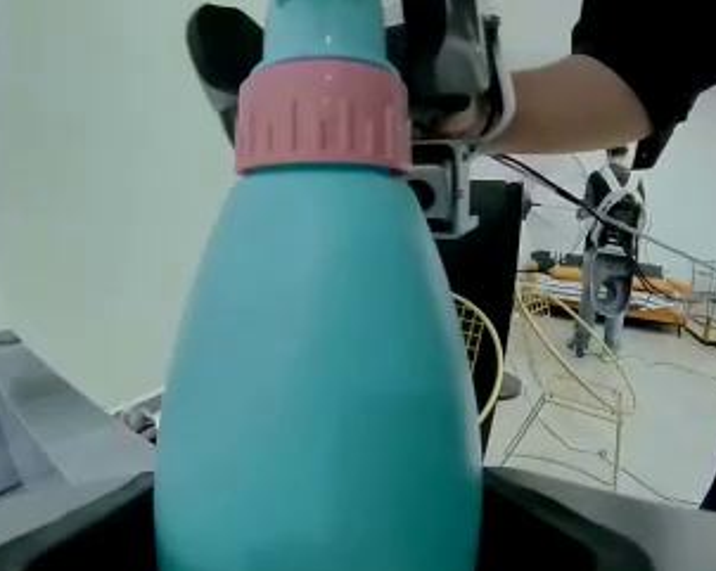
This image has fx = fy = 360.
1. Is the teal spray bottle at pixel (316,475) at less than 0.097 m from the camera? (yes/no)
Yes.
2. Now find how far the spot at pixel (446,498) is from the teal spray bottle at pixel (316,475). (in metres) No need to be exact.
~0.03 m.
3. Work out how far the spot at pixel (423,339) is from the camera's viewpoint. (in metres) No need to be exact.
~0.07 m.
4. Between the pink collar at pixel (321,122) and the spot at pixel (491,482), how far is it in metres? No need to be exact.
~0.09 m.
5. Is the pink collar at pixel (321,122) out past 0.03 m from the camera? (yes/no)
Yes.
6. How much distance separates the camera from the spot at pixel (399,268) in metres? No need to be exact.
~0.07 m.
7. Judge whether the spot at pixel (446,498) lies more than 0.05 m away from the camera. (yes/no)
Yes.
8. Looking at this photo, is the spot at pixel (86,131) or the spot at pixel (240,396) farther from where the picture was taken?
The spot at pixel (86,131).
